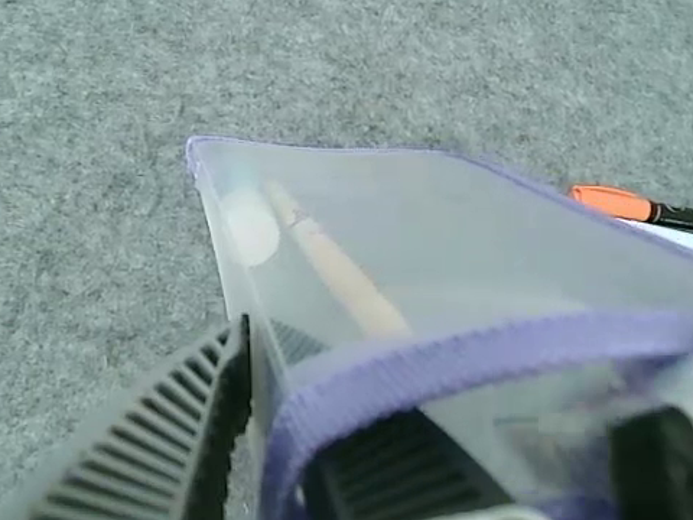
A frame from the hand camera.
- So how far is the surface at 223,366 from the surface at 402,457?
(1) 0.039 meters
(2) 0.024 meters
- 1
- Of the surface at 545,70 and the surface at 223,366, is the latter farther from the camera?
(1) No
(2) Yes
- 1
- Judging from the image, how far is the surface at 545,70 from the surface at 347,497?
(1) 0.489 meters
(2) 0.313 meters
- 2
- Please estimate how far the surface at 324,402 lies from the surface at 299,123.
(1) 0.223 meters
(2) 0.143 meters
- 1
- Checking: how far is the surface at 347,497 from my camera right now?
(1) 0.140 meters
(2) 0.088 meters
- 2
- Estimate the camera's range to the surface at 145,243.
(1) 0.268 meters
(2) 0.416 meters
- 1
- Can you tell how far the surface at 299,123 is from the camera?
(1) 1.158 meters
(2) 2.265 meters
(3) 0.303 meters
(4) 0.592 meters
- 3
